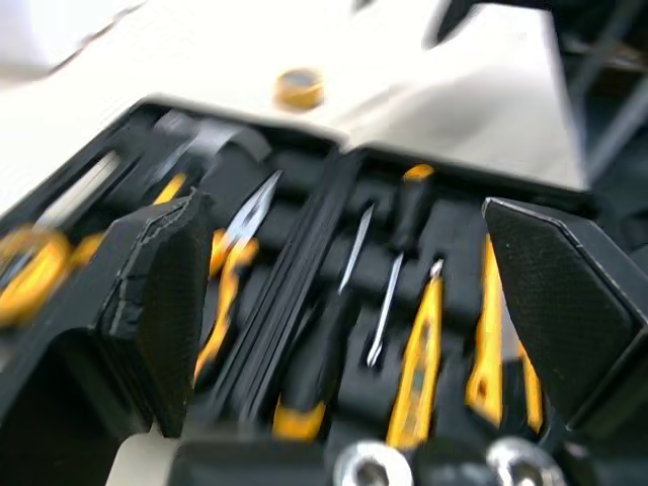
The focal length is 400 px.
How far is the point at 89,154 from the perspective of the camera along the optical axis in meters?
0.264

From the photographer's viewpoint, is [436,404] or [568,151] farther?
[568,151]

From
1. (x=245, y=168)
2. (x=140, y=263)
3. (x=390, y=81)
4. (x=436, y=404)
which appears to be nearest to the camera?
(x=140, y=263)

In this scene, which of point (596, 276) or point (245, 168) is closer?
point (596, 276)

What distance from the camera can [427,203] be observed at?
0.245 m

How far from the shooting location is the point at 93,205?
23.6 cm

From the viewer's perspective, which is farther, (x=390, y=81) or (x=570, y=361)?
(x=390, y=81)

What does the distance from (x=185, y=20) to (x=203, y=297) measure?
49.9cm

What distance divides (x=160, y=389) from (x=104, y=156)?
0.249 meters

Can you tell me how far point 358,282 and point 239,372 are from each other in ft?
0.247

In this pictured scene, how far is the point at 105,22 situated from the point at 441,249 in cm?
48.2

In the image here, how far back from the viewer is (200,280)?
0.086 meters

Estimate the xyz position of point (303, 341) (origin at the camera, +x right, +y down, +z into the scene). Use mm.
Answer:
(-10, 47, 188)

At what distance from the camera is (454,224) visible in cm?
23.8

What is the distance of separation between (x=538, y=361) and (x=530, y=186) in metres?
0.191

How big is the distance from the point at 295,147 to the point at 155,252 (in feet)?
0.726

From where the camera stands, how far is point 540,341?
0.249 ft

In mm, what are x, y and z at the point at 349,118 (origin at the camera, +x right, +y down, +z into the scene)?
(22, -108, 349)

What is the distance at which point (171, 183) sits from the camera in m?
0.248

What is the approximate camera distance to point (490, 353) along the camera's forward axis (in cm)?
18.4

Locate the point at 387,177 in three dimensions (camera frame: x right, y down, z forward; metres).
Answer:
(0.041, -0.042, 0.261)

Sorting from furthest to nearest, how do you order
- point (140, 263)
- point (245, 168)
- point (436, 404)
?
point (245, 168), point (436, 404), point (140, 263)

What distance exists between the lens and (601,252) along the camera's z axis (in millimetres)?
64
